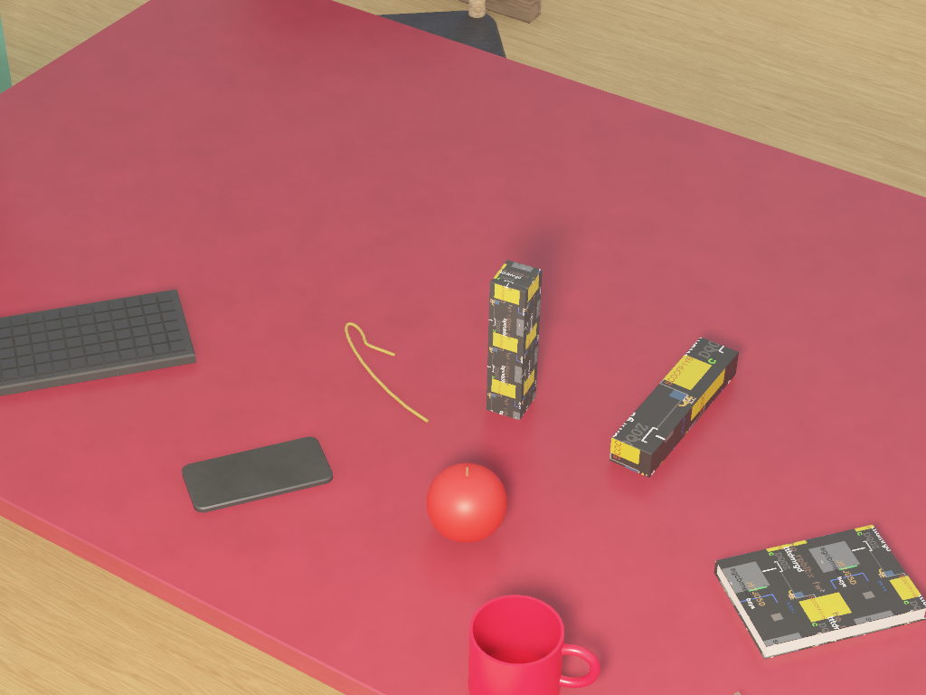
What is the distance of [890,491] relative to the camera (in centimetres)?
197.0

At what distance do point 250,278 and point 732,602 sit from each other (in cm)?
74.8

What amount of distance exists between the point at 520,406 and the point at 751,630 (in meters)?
0.383

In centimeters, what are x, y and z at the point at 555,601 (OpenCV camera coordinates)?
(9.3, 25.4, 184.1)

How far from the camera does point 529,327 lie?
1.984 m

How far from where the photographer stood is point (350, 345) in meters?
2.147

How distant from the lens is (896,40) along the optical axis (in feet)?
13.013

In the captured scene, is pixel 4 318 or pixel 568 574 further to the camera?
pixel 4 318

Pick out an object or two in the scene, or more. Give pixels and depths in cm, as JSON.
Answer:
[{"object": "phone", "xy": [256, 474], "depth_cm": 196.6}, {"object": "book", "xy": [819, 591], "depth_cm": 183.0}]

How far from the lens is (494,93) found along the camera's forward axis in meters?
2.588

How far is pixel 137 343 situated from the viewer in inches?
83.49

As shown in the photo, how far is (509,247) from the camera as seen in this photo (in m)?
2.304

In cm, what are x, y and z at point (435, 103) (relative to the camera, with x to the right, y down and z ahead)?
(-3.8, -34.0, 256.5)

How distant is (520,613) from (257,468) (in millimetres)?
374

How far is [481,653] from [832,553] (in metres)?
0.411

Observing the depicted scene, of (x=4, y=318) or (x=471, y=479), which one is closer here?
(x=471, y=479)

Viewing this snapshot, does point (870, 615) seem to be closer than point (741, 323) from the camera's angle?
Yes

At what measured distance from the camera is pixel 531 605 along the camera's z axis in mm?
1742
